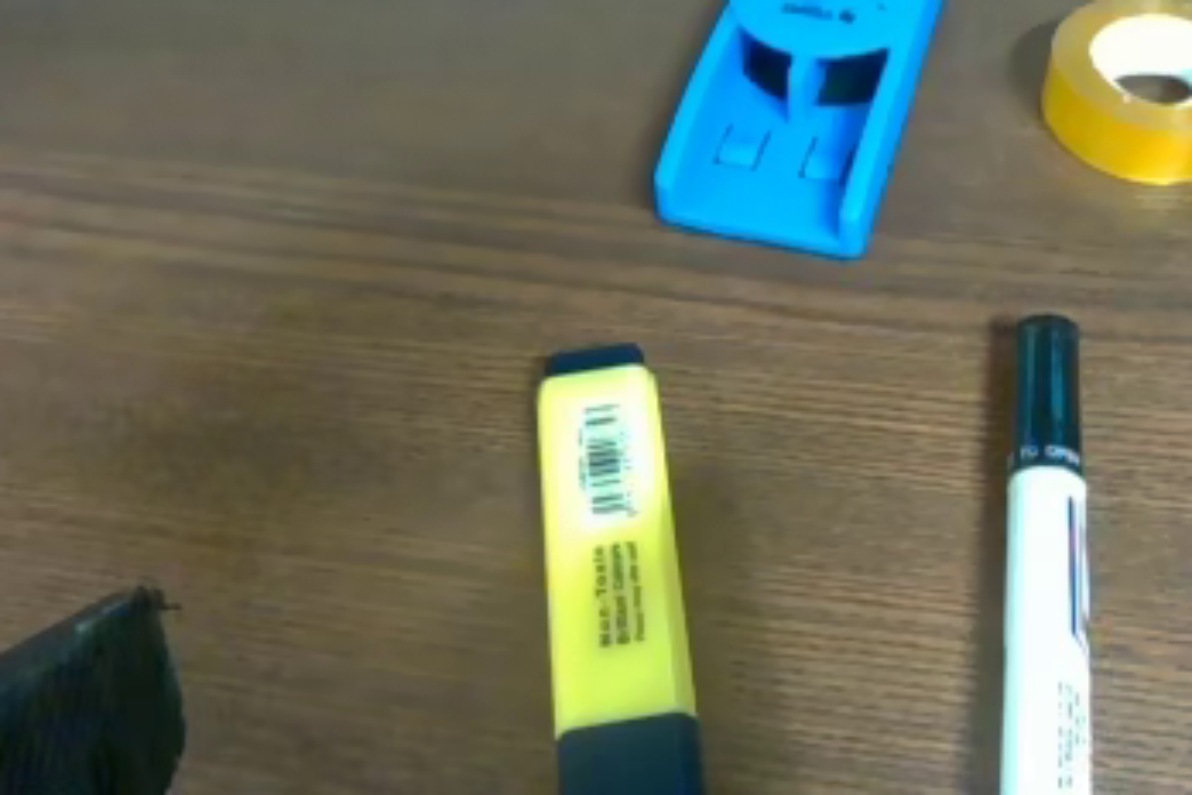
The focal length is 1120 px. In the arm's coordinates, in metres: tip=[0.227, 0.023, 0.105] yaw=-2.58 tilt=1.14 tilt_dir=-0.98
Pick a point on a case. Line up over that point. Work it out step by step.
Case: at (813, 49)
Where the gripper would land: below the image
Gap right in the image ≈ 0.017 m
Gap up in the image ≈ 0.189 m
Image right, in the arm's axes = (cos(yaw), sin(yaw)) = (cos(-2.58), sin(-2.58)) = (-0.846, -0.533)
Image up, in the arm's axes = (-sin(yaw), cos(yaw)) = (0.533, -0.846)
Move = gap right × image right + gap up × image up = 0.017 × (-0.846, -0.533) + 0.189 × (0.533, -0.846) = (0.086, -0.169) m
Target = tip + move = (0.227, 0.023) + (0.086, -0.169) = (0.313, -0.146) m
Distance to move = √(0.086² + (-0.169)²) = 0.190 m
Lined up to begin with (within 0.02 m)? 0.190 ≥ 0.02, so no
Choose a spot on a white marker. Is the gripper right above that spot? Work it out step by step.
White marker: at (1039, 556)
Where the gripper would land: below the image
Gap right in the image ≈ 0.054 m
Gap up in the image ≈ 0.057 m
Image right, in the arm's axes = (cos(yaw), sin(yaw)) = (cos(-2.58), sin(-2.58)) = (-0.846, -0.533)
Image up, in the arm's axes = (-sin(yaw), cos(yaw)) = (0.533, -0.846)
Move = gap right × image right + gap up × image up = 0.054 × (-0.846, -0.533) + 0.057 × (0.533, -0.846) = (-0.015, -0.077) m
Target = tip + move = (0.227, 0.023) + (-0.015, -0.077) = (0.212, -0.054) m
Distance to move = √((-0.015)² + (-0.077)²) = 0.078 m
Lined up (within 0.02 m)? 0.078 ≥ 0.02, so no
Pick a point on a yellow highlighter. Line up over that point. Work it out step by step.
Yellow highlighter: at (611, 539)
Where the gripper would land: below the image
Gap right in the image ≈ -0.027 m
Gap up in the image ≈ 0.061 m
Image right, in the arm's axes = (cos(yaw), sin(yaw)) = (cos(-2.58), sin(-2.58)) = (-0.846, -0.533)
Image up, in the arm's axes = (-sin(yaw), cos(yaw)) = (0.533, -0.846)
Move = gap right × image right + gap up × image up = -0.027 × (-0.846, -0.533) + 0.061 × (0.533, -0.846) = (0.055, -0.037) m
Target = tip + move = (0.227, 0.023) + (0.055, -0.037) = (0.282, -0.014) m
Distance to move = √(0.055² + (-0.037)²) = 0.066 m
Lined up to begin with (within 0.02 m)? 0.066 ≥ 0.02, so no
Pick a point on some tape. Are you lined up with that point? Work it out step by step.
Tape: at (1162, 90)
Where the gripper would land: below the image
Gap right in the image ≈ 0.114 m
Gap up in the image ≈ 0.196 m
Image right, in the arm's axes = (cos(yaw), sin(yaw)) = (cos(-2.58), sin(-2.58)) = (-0.846, -0.533)
Image up, in the arm's axes = (-sin(yaw), cos(yaw)) = (0.533, -0.846)
Move = gap right × image right + gap up × image up = 0.114 × (-0.846, -0.533) + 0.196 × (0.533, -0.846) = (0.008, -0.227) m
Target = tip + move = (0.227, 0.023) + (0.008, -0.227) = (0.235, -0.204) m
Distance to move = √(0.008² + (-0.227)²) = 0.227 m
Lined up (within 0.02 m)? 0.227 ≥ 0.02, so no
